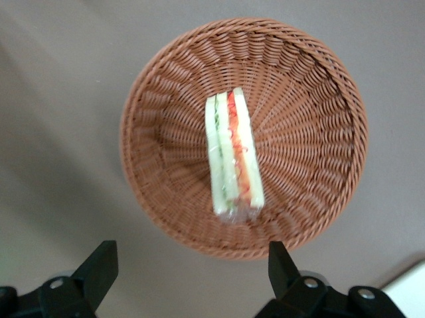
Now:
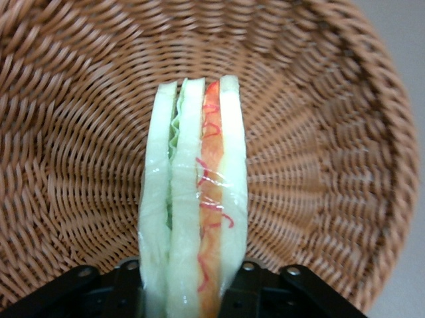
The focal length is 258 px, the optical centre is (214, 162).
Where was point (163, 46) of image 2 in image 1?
[217, 70]
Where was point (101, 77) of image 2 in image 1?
[185, 92]
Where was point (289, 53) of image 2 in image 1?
[288, 65]
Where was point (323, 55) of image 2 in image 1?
[306, 65]
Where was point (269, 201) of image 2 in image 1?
[285, 152]
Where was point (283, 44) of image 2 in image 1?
[284, 60]
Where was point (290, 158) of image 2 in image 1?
[296, 125]
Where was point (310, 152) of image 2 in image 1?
[308, 120]
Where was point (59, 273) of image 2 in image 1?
[173, 200]
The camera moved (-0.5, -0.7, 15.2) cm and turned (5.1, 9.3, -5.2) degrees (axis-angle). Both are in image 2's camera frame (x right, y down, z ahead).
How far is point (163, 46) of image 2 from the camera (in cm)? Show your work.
Same point in image 1: (217, 70)
Lens distortion: small
Without the rotation = (217, 70) rotated by (-5.1, -9.3, 5.2) degrees = (183, 93)
Parallax in y = 93 - 46 = 47 px
Pixels from centre = 93 - 162 = -69 px
Depth = (focal length * move down - pixels from centre * move ahead) / parallax = (258 * (-0.7) - (-69) * 15.2) / 47 = (-180.6 - (-1048.8)) / 47 = 868.2 / 47 = 18.5 cm
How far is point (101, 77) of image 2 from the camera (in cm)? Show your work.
Same point in image 1: (185, 92)
Lens distortion: small
Without the rotation = (185, 92) rotated by (-5.1, -9.3, 5.2) degrees = (148, 110)
Parallax in x = 148 - 101 = 47 px
Pixels from centre = 148 - 214 = -66 px
Depth = (focal length * move right - pixels from centre * move ahead) / parallax = (258 * (-0.5) - (-66) * 15.2) / 47 = (-129 - (-1003.2)) / 47 = 874.2 / 47 = 18.6 cm
